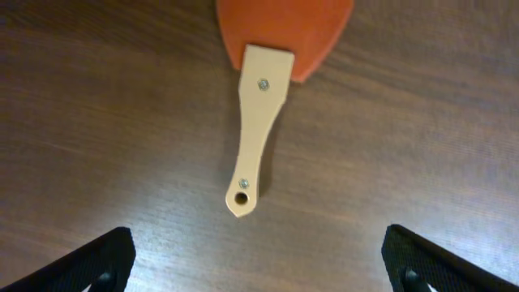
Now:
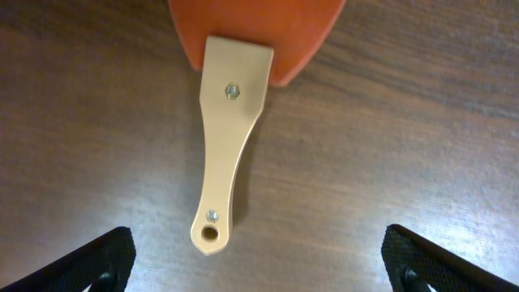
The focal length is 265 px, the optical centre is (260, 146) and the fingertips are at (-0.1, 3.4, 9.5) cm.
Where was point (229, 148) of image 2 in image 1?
[258, 128]
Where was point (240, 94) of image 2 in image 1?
[269, 87]
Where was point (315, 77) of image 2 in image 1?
[325, 76]
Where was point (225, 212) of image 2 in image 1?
[253, 181]
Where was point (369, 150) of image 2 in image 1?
[368, 134]
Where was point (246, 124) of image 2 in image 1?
[273, 110]
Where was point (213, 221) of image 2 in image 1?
[244, 188]
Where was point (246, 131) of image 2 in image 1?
[273, 116]
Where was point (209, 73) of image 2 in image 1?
[246, 71]
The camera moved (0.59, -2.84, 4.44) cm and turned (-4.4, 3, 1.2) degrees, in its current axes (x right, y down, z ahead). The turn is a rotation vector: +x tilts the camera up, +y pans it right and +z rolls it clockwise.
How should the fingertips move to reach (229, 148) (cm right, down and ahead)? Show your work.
Match in image 1: (258, 128)
Lens distortion: small
Without the rotation = (258, 128) rotated by (4.4, -3, -1.2) degrees = (243, 108)
Parallax in y = 108 - 148 = -40 px
Pixels from centre = 108 - 146 = -38 px
Depth = (focal length × move down - pixels from centre × move ahead) / parallax = (265 × (-2.84) - (-38) × 4.44) / (-40) = (-752.6 - (-168.72)) / (-40) = -583.88 / (-40) = 14.6 cm
Right of the camera = (x - centre x) × depth / focal length = (229 - 260) × 14.6 / 265 = -1.7 cm
Down from the camera = (y - centre y) × depth / focal length = (148 - 146) × 14.6 / 265 = 0.1 cm
Offset = (right, down, depth) - fingertips = (-1.7, 0.1, 14.6) - (-0.1, 3.4, 9.5) = (-1.6, -3.3, 5.1) cm
Would closing now pinch that exact spot? no
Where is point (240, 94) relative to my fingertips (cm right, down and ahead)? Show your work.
Match in image 1: (269, 87)
Lens distortion: small
Without the rotation = (269, 87) rotated by (4.4, -3, -1.2) degrees = (254, 65)
Parallax in y = 65 - 94 = -29 px
Pixels from centre = 65 - 146 = -81 px
Depth = (focal length × move down - pixels from centre × move ahead) / parallax = (265 × (-2.84) - (-81) × 4.44) / (-29) = (-752.6 - (-359.64)) / (-29) = -392.96 / (-29) = 13.6 cm
Right of the camera = (x - centre x) × depth / focal length = (240 - 260) × 13.6 / 265 = -1.0 cm
Down from the camera = (y - centre y) × depth / focal length = (94 - 146) × 13.6 / 265 = -2.7 cm
Offset = (right, down, depth) - fingertips = (-1.0, -2.7, 13.6) - (-0.1, 3.4, 9.5) = (-0.9, -6.1, 4.1) cm
Would closing now pinch that exact spot? no
